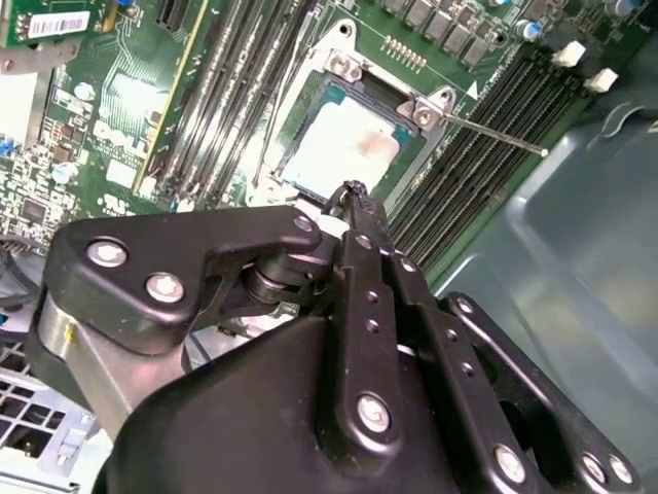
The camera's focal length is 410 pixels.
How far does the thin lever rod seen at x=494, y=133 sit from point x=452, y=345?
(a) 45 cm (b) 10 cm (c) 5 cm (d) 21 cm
b
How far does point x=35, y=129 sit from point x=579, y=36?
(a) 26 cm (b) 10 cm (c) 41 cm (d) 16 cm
a
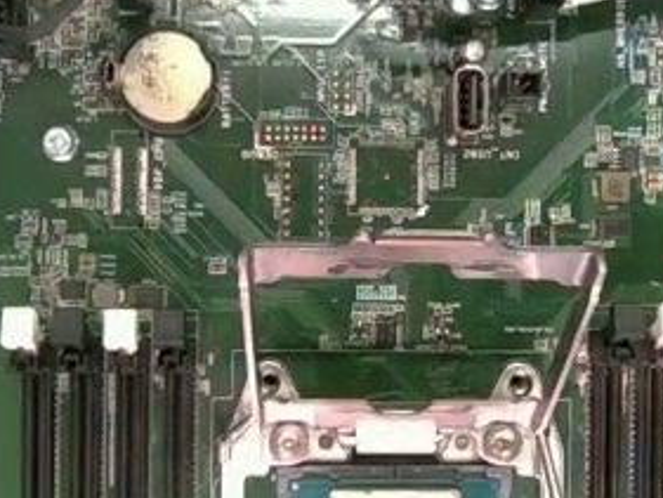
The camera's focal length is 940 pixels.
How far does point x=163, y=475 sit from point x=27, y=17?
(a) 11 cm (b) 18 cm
a
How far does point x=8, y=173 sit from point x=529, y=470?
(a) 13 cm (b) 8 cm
a
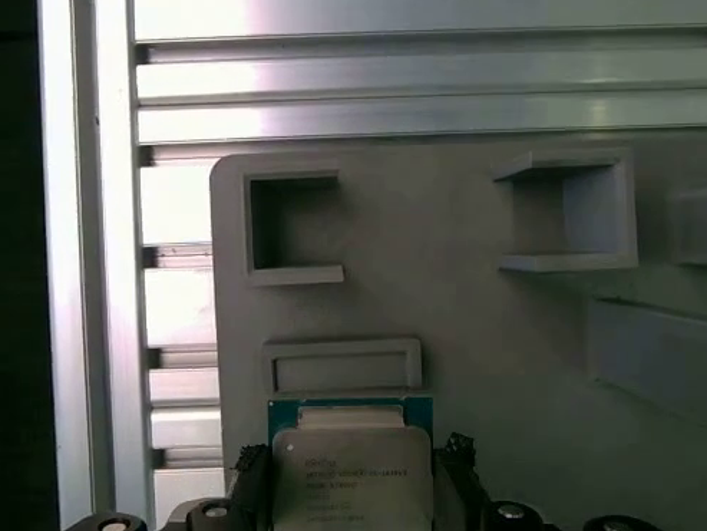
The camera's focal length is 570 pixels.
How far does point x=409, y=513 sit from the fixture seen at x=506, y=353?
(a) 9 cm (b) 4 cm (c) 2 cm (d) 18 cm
a
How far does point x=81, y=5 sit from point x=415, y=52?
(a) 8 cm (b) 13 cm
b
